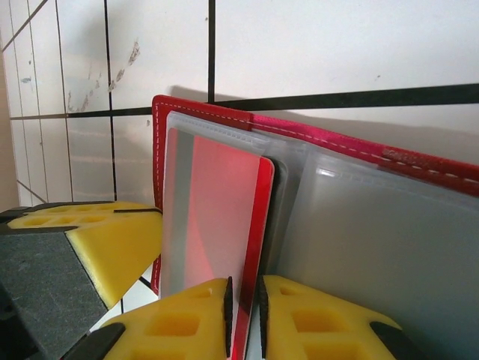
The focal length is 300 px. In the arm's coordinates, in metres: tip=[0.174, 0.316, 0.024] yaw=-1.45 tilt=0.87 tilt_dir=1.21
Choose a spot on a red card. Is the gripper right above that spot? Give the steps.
Red card: at (218, 217)
Going straight down, the gripper lands at: (249, 291)
Error right in the image ≈ -0.014 m
Error up in the image ≈ 0.022 m
Image right, in the arm's axes = (cos(yaw), sin(yaw)) = (cos(-1.45), sin(-1.45)) = (0.121, -0.993)
Image up, in the arm's axes = (-sin(yaw), cos(yaw)) = (0.993, 0.121)
Move = error right * image right + error up * image up = -0.014 * (0.121, -0.993) + 0.022 * (0.993, 0.121) = (0.020, 0.017) m
Target = tip + move = (0.174, 0.316) + (0.020, 0.017) = (0.194, 0.333) m
Distance to move = sqrt(0.020^2 + 0.017^2) = 0.026 m
Lined up (within 0.02 m)? 0.026 >= 0.02, so no
